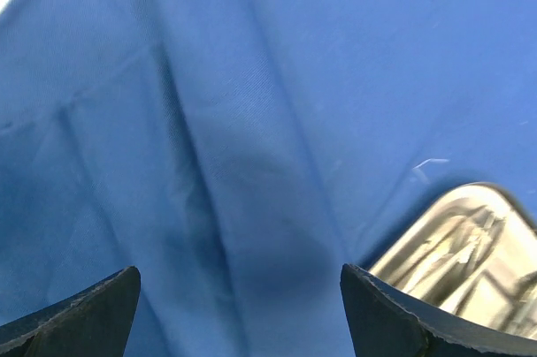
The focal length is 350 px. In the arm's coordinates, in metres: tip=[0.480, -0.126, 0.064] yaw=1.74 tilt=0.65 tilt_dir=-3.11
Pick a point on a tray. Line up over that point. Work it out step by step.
Tray: at (466, 248)
Going straight down, the gripper lands at: (234, 242)
Offset right in the image ~ 0.141 m
Offset up in the image ~ -0.007 m
Image right, in the arm's axes = (cos(yaw), sin(yaw)) = (cos(1.74), sin(1.74)) = (-0.168, 0.986)
Image up, in the arm's axes = (-sin(yaw), cos(yaw)) = (-0.986, -0.168)
Move = offset right * image right + offset up * image up = 0.141 * (-0.168, 0.986) + (-0.007) * (-0.986, -0.168) = (-0.017, 0.140) m
Goal = tip + move = (0.480, -0.126) + (-0.017, 0.140) = (0.463, 0.014) m
Length of the move = sqrt((-0.017)**2 + 0.140**2) = 0.141 m
Lined up before the move (within 0.02 m)? 0.141 >= 0.02, so no
